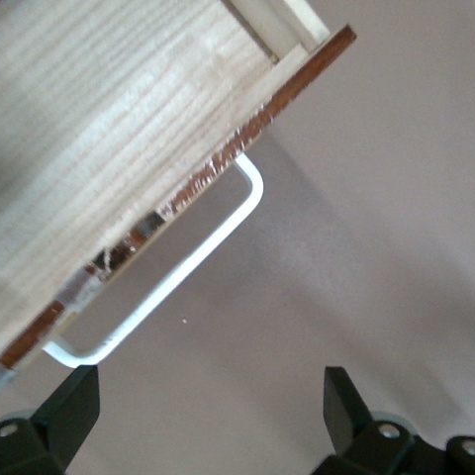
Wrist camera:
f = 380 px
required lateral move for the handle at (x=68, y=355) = Left.
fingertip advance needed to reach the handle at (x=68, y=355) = 2.0 inches.
